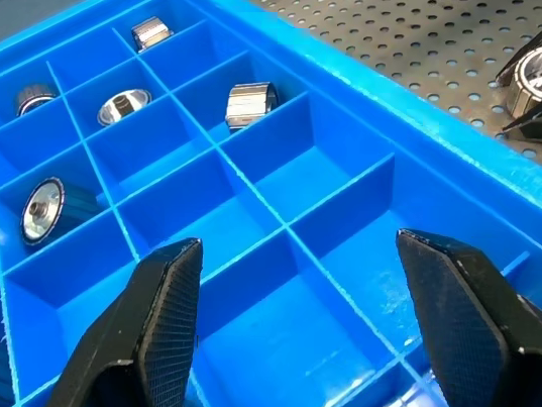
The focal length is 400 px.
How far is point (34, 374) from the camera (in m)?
0.14
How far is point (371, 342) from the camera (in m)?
0.13
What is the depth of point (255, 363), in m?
0.15
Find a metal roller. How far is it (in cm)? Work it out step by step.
Location: (58, 205)
Endpoints: (21, 226), (85, 189)
Span in pixels = √((85 - 21)² + (226 - 189)²) = 74 px
True span ≈ 3.6 cm
Depth = focal length × true span / span in pixels = 400 × 3.6 / 74 = 19.5 cm
